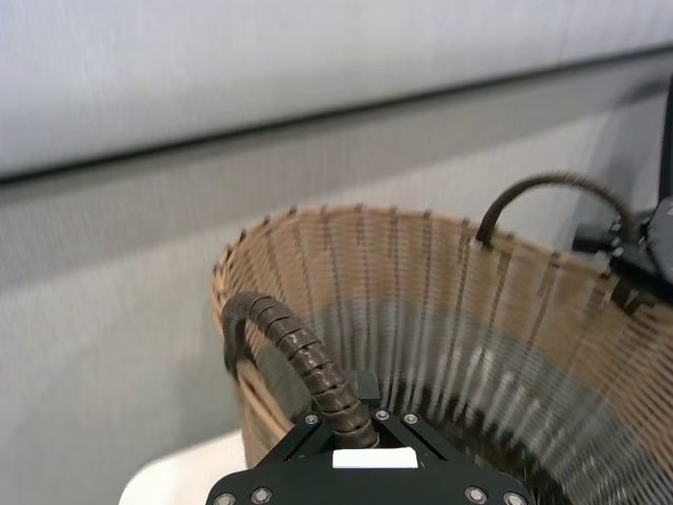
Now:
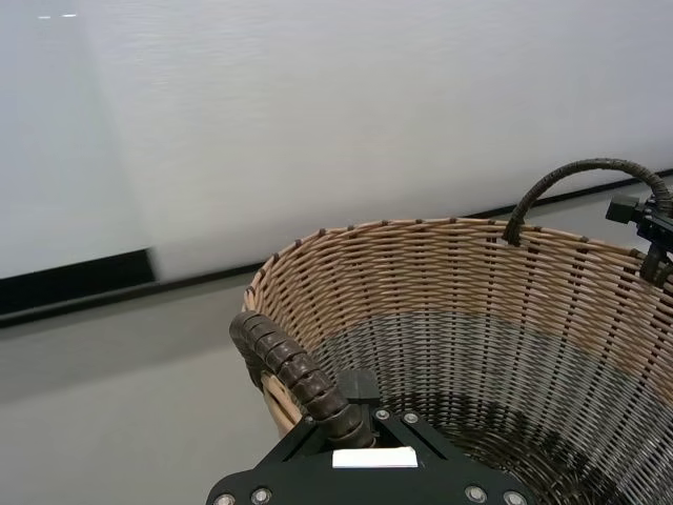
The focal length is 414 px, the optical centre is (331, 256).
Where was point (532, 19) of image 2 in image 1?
out of view
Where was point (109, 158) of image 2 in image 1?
out of view
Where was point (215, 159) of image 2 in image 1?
out of view
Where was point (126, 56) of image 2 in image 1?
out of view
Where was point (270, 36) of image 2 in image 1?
out of view
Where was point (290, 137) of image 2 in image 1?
out of view
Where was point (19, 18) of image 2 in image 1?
out of view
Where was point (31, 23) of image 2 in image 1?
out of view
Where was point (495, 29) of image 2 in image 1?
out of view
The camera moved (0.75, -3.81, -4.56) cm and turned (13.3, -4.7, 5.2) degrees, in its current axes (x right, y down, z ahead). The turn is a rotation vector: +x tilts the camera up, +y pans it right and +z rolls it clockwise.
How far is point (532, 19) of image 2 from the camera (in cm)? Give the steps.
Match in image 1: out of view, so can't triangulate
Depth ≈ 66.2 cm
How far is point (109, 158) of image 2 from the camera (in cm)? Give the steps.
Match in image 1: out of view, so can't triangulate
Depth ≈ 41.4 cm
